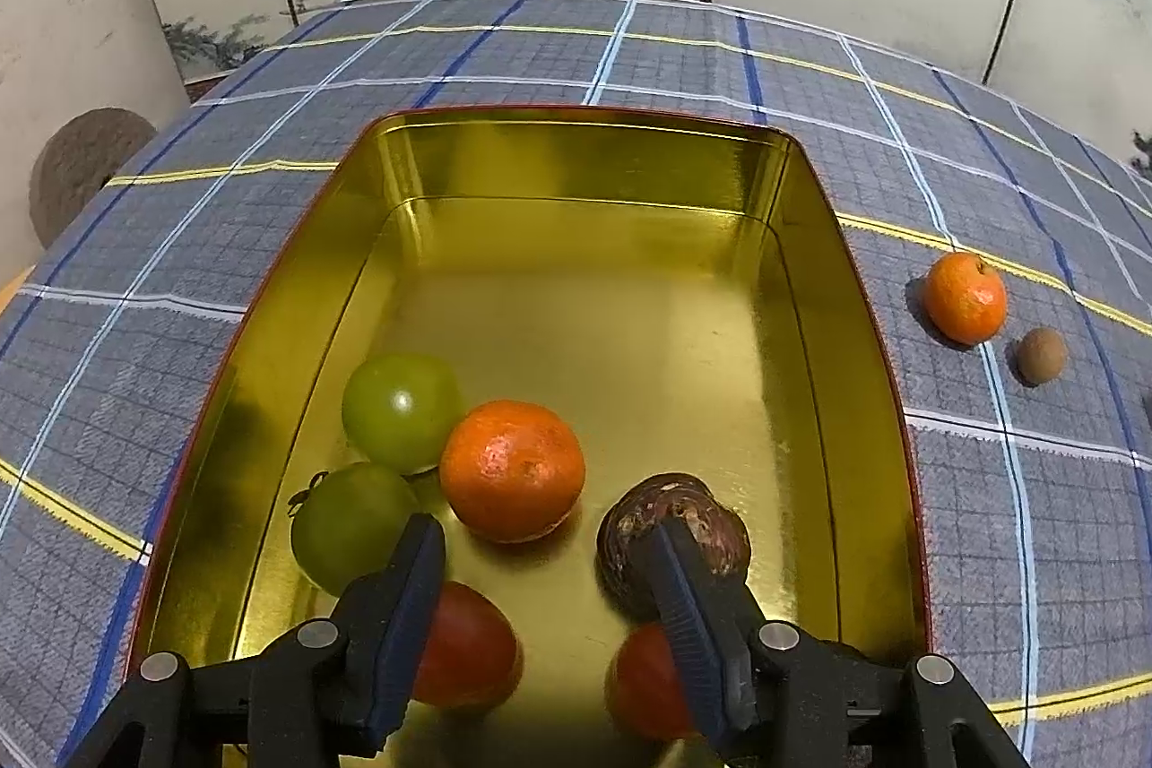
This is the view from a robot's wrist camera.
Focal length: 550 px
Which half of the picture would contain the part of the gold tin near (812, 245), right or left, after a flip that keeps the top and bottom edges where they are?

Left

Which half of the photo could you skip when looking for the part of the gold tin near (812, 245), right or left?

Left

